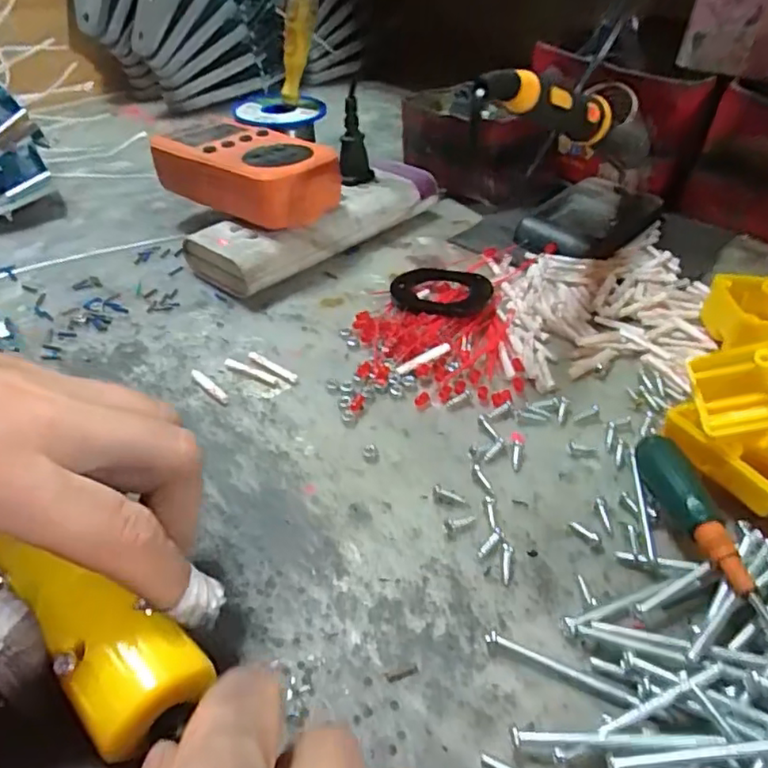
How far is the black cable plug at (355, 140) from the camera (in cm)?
39.3
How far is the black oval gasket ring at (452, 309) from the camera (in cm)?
34.5
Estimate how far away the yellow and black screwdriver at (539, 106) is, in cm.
28.4
